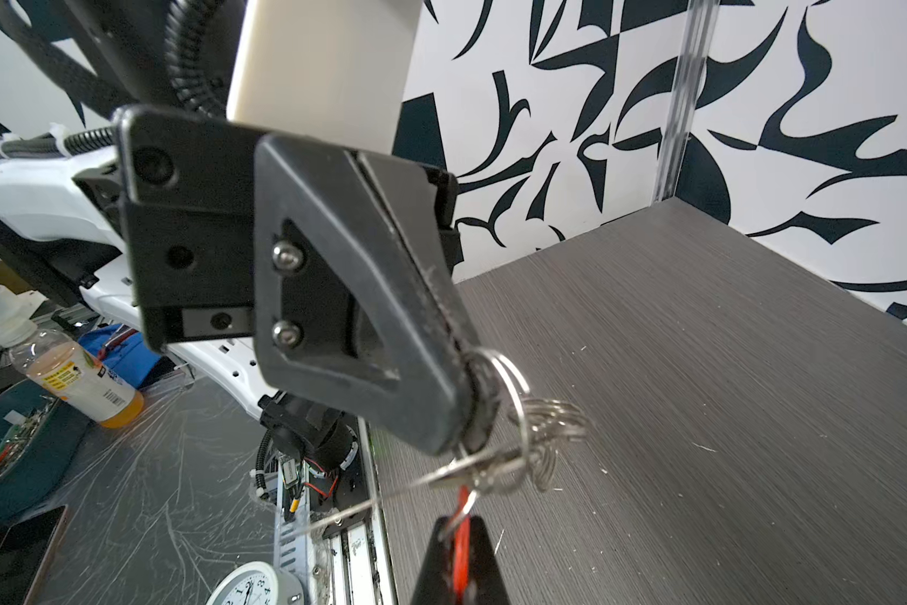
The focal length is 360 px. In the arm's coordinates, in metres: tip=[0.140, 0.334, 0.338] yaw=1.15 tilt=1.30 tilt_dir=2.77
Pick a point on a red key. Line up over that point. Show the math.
Red key: pixel (460, 562)
Spot straight below the gripper: (454, 534)
Error right in the picture ≈ 0.004 m
Error up in the picture ≈ -0.010 m
Picture right, in the arm's axes = (cos(yaw), sin(yaw)) = (cos(1.15), sin(1.15)) = (0.408, 0.913)
Picture up, in the arm's axes = (-sin(yaw), cos(yaw)) = (-0.913, 0.408)
Move = error right · picture right + error up · picture up = 0.004 · (0.408, 0.913) + (-0.010) · (-0.913, 0.408) = (0.011, 0.000) m
Target = tip + move = (0.140, 0.334) + (0.011, 0.000) = (0.151, 0.334) m
Length of the move = √(0.011² + 0.000²) = 0.011 m
Already lined up (within 0.02 m)? 0.011 < 0.02, so yes
